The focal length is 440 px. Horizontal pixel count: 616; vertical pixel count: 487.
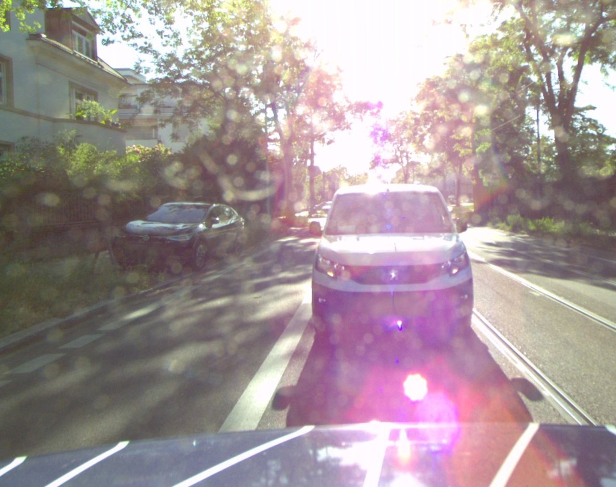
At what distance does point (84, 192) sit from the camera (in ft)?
50.7

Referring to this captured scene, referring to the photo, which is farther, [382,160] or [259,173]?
[382,160]

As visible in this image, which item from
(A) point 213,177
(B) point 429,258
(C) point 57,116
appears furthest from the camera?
(A) point 213,177

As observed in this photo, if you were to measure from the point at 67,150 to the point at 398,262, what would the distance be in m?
19.6

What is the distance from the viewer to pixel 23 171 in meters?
12.0

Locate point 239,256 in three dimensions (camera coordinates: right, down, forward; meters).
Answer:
(-1.89, 0.36, 13.80)

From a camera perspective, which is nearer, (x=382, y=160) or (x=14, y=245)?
(x=14, y=245)

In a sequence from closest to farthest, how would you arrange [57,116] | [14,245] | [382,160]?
[14,245]
[57,116]
[382,160]

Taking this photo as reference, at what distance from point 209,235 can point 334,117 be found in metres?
29.3

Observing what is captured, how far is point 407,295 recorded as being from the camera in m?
4.24

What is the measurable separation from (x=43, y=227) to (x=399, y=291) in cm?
1223

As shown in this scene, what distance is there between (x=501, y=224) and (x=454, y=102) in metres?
7.49

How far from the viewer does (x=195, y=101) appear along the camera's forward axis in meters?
16.9

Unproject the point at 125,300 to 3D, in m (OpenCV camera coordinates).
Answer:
(-3.02, 0.93, 8.41)

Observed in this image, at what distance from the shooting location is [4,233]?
1126 centimetres

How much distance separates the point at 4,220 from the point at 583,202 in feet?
69.9

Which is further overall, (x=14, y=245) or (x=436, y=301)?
(x=14, y=245)

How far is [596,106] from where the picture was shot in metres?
37.0

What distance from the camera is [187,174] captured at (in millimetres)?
28771

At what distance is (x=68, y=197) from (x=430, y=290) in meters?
12.3

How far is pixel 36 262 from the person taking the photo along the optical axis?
12.4 metres

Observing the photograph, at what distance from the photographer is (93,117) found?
23.3m

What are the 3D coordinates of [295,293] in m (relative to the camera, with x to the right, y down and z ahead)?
(-0.14, 0.90, 8.35)
